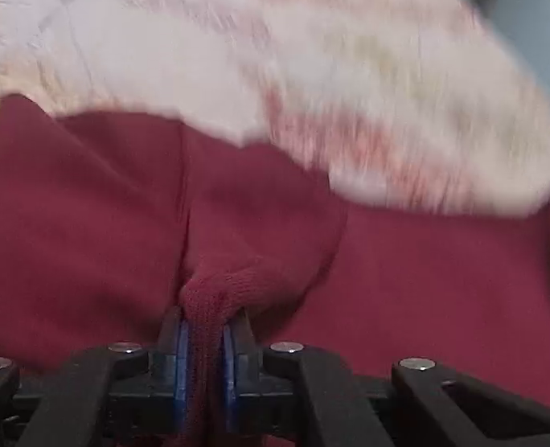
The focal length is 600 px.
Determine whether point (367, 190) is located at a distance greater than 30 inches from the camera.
No
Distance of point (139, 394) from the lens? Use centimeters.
10.2
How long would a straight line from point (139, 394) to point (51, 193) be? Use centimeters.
15.7
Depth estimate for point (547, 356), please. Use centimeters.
33.4
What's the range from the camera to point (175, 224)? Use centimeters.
26.6
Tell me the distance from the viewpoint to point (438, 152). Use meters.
0.531
